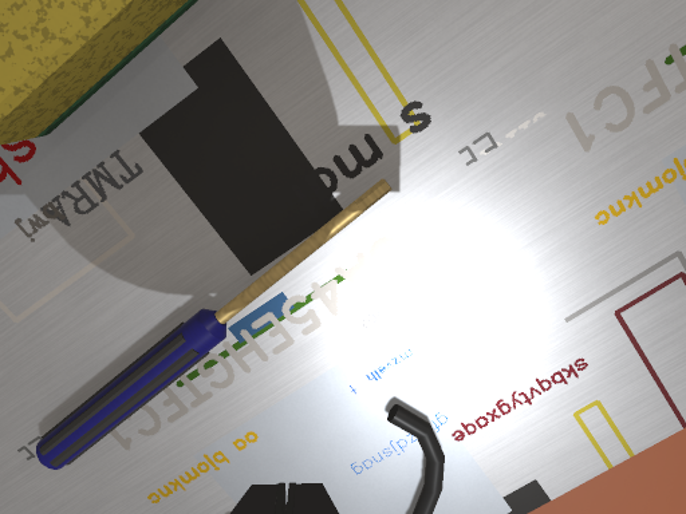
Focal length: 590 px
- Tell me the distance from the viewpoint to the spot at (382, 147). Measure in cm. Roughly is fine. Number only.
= 16
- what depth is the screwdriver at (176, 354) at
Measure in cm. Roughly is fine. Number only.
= 17
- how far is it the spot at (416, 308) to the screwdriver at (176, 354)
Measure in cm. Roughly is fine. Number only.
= 7
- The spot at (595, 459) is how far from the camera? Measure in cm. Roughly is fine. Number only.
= 19
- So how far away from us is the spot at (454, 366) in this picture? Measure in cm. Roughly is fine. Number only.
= 18
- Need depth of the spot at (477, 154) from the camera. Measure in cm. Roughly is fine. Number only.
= 16
